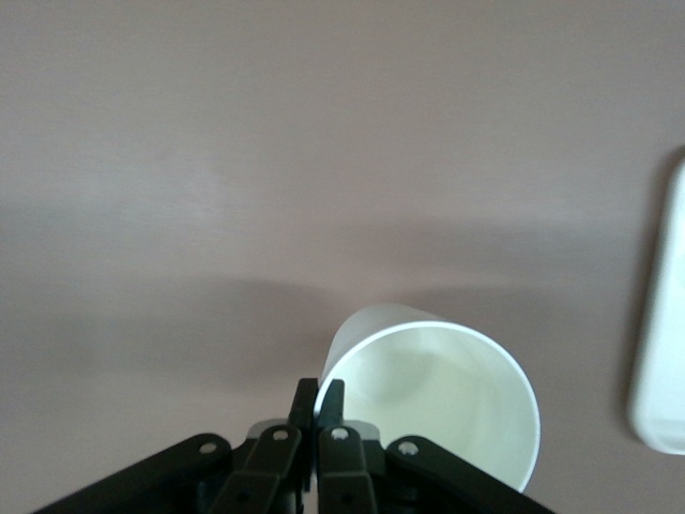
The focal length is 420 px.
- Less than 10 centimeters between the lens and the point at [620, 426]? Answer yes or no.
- no
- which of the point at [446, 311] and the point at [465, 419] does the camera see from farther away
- the point at [446, 311]
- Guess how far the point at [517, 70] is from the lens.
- 27.4 centimeters
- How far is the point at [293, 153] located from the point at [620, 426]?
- 30.6 centimeters
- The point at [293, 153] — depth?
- 27.0 centimeters
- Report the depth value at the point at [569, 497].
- 30.6 centimeters
